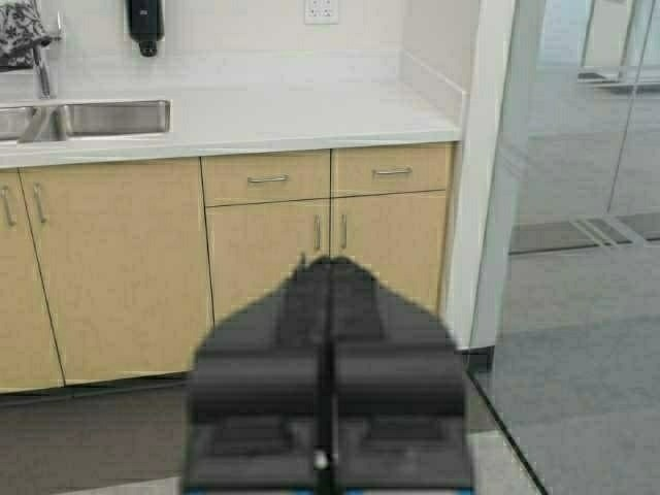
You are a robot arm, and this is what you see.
Q1. Need depth of the point at (166, 193) from the camera. Give it in m. Round it.
A1. 1.7

Q2. the depth at the point at (503, 477), in m? Round it.
A2. 1.7

Q3. What's the z-distance of the point at (571, 48) from the camera, in m? Round it.
A3. 1.5

Q4. What's the depth of the point at (171, 312) in this frame, in m? Round it.
A4. 1.8

